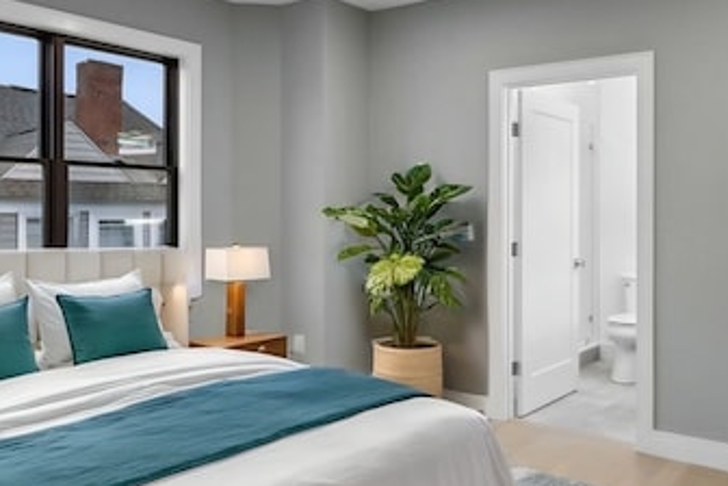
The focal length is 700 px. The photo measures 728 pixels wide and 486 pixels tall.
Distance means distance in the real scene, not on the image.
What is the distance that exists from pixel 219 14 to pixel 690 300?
3.39 meters

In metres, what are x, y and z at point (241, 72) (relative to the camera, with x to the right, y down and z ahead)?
(-0.78, -1.13, 4.74)

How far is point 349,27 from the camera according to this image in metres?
4.69

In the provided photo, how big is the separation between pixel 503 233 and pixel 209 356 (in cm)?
191

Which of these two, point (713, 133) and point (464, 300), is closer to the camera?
point (713, 133)

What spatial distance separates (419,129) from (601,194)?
2.03m

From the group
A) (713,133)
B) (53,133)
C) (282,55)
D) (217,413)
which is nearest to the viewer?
(217,413)

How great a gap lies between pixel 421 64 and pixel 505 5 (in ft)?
2.28

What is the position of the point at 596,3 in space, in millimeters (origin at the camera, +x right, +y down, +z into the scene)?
(1306, -1342, 3714)

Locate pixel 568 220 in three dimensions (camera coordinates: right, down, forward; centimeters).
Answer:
(148, -16, 486)

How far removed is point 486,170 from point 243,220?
5.33ft

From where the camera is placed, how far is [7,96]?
389 cm

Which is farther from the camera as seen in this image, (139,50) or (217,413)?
(139,50)

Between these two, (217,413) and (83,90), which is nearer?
(217,413)

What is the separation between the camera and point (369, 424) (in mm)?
2302

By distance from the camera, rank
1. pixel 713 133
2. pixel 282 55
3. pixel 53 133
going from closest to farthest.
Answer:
pixel 713 133 → pixel 53 133 → pixel 282 55

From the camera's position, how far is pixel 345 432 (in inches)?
87.7

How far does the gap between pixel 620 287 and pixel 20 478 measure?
511cm

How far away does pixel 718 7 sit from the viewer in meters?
3.25

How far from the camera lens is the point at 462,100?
4.35 metres

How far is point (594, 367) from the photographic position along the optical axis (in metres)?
5.67

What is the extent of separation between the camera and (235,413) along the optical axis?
2.40 m

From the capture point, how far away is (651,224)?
3.54m
